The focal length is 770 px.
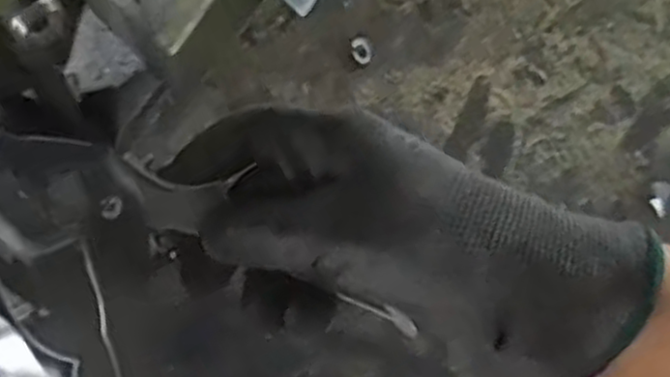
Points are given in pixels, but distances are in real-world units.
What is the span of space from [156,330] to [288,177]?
116 millimetres

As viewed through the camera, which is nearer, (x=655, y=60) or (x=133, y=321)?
(x=133, y=321)

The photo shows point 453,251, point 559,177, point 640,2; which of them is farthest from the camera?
point 640,2

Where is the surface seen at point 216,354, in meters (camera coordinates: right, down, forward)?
(-0.055, 0.077, 0.352)

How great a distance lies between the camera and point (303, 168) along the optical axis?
0.913 ft

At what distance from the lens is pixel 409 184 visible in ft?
0.837

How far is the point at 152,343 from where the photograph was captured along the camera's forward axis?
0.347m

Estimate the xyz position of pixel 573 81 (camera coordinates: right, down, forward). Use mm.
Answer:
(128, -57, 426)

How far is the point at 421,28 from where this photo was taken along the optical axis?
430 millimetres

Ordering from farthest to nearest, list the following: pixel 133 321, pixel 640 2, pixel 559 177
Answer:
pixel 640 2
pixel 559 177
pixel 133 321

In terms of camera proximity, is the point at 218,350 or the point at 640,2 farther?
the point at 640,2

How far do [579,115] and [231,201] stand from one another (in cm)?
21.6

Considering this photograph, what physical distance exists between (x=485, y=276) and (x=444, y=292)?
0.014 meters

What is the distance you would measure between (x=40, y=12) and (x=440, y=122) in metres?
0.271

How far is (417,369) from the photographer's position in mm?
360

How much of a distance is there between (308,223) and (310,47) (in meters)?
0.179

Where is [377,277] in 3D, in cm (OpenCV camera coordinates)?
(1.4, 2.9, 25.0)

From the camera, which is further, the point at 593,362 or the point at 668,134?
the point at 668,134

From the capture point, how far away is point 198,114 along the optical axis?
15.62 inches

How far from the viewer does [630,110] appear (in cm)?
42.3

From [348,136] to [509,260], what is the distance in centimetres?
6.9

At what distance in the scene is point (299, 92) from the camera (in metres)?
0.409

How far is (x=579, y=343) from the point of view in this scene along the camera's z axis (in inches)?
10.14
